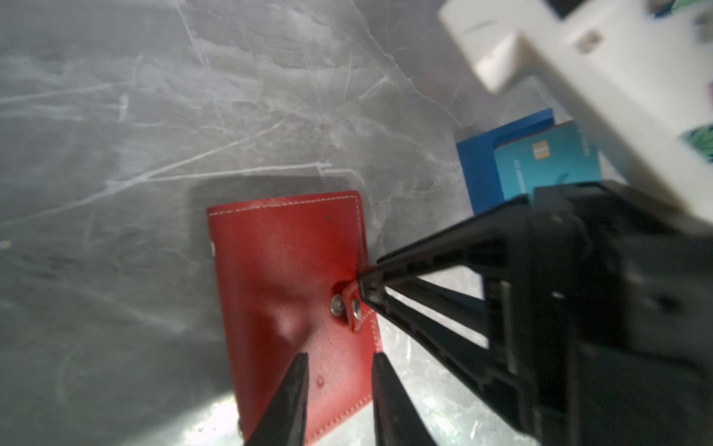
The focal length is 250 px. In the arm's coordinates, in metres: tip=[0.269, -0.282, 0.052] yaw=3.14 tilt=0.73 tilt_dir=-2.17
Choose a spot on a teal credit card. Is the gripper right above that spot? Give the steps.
Teal credit card: pixel (555, 157)
Going straight down, the gripper lands at: (341, 368)
Gap right in the image ≈ 0.157 m
Gap up in the image ≈ 0.100 m
Image right, in the arm's axes = (cos(yaw), sin(yaw)) = (cos(3.14), sin(3.14)) = (-1.000, 0.002)
Image up, in the arm's axes = (-sin(yaw), cos(yaw)) = (-0.002, -1.000)
Move = gap right × image right + gap up × image up = 0.157 × (-1.000, 0.002) + 0.100 × (-0.002, -1.000) = (-0.157, -0.100) m
New position = tip + move = (0.269, -0.282) + (-0.157, -0.100) = (0.112, -0.382) m
Distance to move = √((-0.157)² + (-0.100)²) = 0.186 m
Lined up (within 0.02 m)? 0.186 ≥ 0.02, so no
